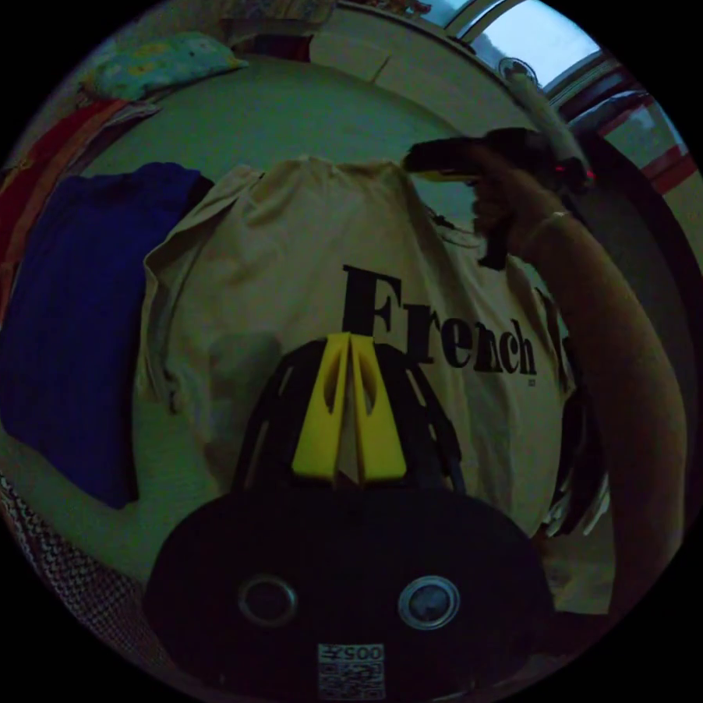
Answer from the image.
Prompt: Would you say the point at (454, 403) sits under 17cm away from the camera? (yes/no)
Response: no

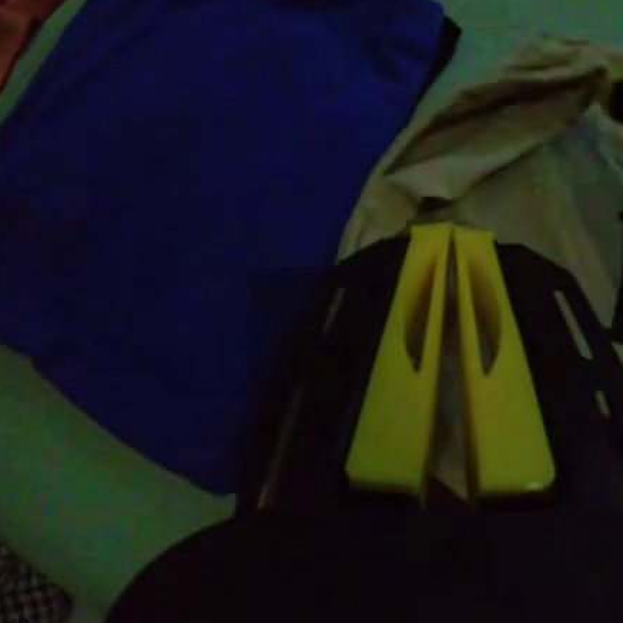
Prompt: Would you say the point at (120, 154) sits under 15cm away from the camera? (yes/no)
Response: no

